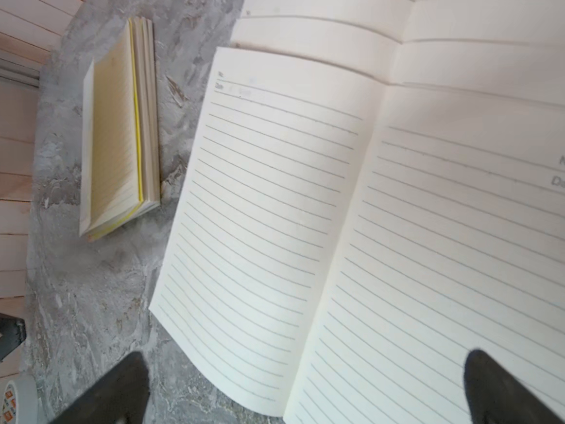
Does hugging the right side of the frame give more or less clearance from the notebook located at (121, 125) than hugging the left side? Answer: More.
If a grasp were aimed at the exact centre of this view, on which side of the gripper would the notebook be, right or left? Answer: Left.
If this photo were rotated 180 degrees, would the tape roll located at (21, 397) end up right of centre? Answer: Yes.
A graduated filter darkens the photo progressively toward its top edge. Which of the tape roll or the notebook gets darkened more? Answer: The notebook.
